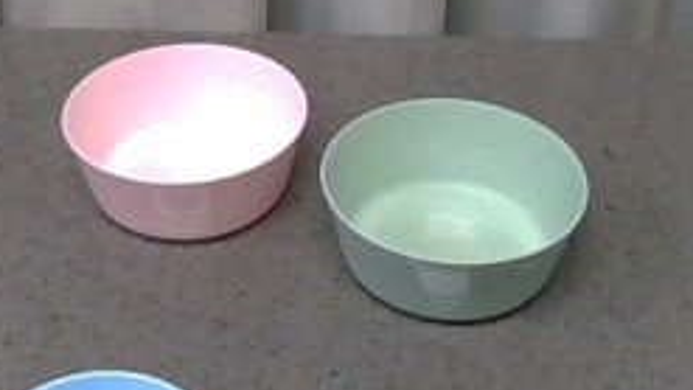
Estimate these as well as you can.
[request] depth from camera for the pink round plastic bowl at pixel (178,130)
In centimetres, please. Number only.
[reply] 60.1
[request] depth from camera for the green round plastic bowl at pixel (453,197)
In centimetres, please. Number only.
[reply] 55.0
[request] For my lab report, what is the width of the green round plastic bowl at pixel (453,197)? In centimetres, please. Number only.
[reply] 11.4
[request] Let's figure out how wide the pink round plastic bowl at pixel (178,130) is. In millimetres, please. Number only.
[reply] 113
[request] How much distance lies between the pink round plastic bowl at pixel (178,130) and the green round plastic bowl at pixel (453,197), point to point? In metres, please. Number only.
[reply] 0.152
